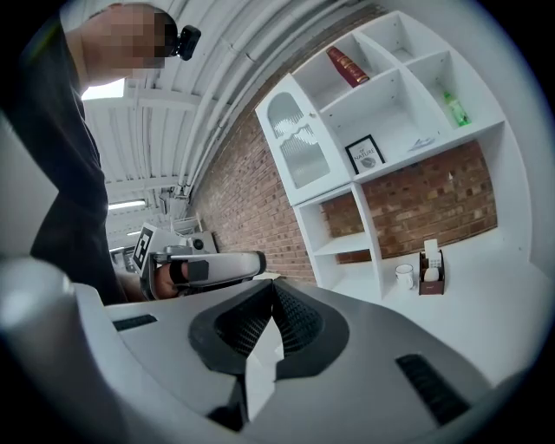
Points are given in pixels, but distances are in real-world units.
Query: Any idea how far pixel column 187, row 116 is from pixel column 233, row 169? Tell me briefly.
Result: I'd say 3.5 ft.
Query: Tell me the distance from the viewpoint to pixel column 221, row 220. Tell me briefly.
Result: That's 6.6 ft.
Query: What depth would a depth sensor at the camera report for pixel column 187, row 116? Tell me briefly.
Result: Close to 4.4 ft.
Query: If I'm looking through this camera, how far away is pixel column 255, row 238? Tell me briefly.
Result: Looks like 4.8 ft.
Query: Taking depth into account, what's the distance between pixel column 227, row 222 and pixel column 349, row 222? Tell me briefly.
Result: I get 5.3 ft.
Query: From where this photo was taken, how far away is pixel column 349, row 222? Tell me briefly.
Result: Somewhere near 2.4 ft.
Query: Tell me whether pixel column 227, row 222 is closer to the camera than pixel column 233, row 169. True or false?
Result: False
